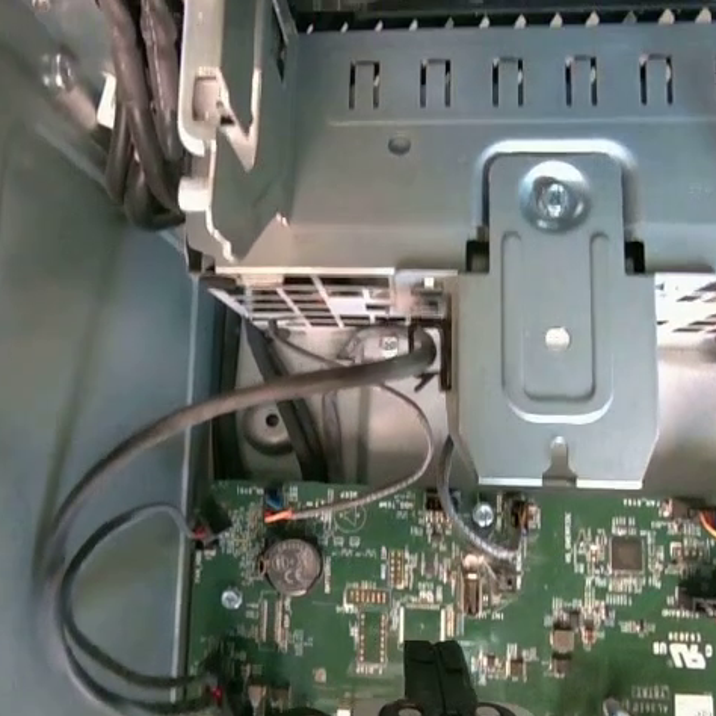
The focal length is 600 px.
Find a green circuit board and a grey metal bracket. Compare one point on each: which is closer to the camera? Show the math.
Green circuit board: at (623, 603), depth ≈ 21.7 cm
Grey metal bracket: at (555, 399), depth ≈ 14.7 cm
Comparison: 14.7 < 21.7
Closer: grey metal bracket
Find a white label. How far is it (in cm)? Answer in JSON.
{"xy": [104, 112], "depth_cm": 15.5}
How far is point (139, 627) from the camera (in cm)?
19.2
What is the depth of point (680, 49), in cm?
15.3
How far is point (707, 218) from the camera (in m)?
0.148
